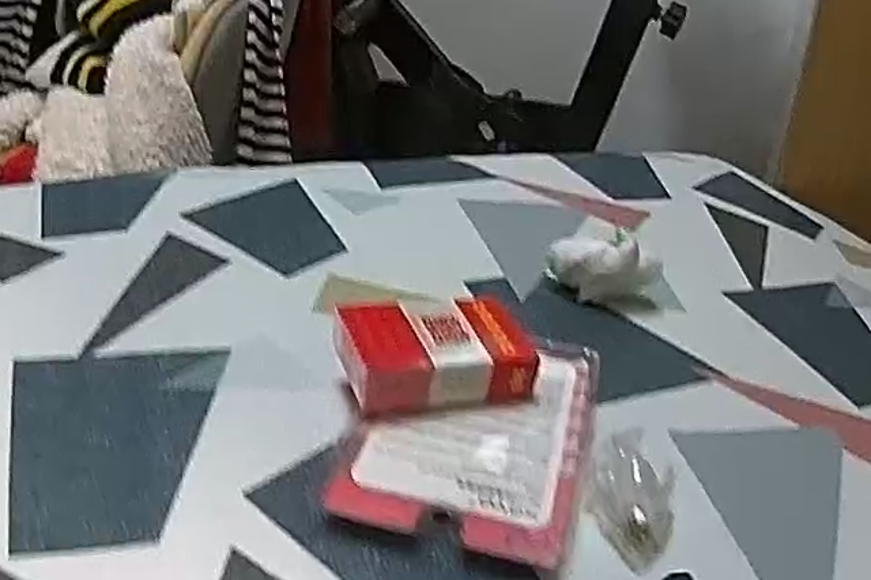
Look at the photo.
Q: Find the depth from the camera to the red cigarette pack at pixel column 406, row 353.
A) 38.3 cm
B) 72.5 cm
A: A)
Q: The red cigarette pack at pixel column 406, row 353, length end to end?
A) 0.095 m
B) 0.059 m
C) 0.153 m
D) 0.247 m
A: A)
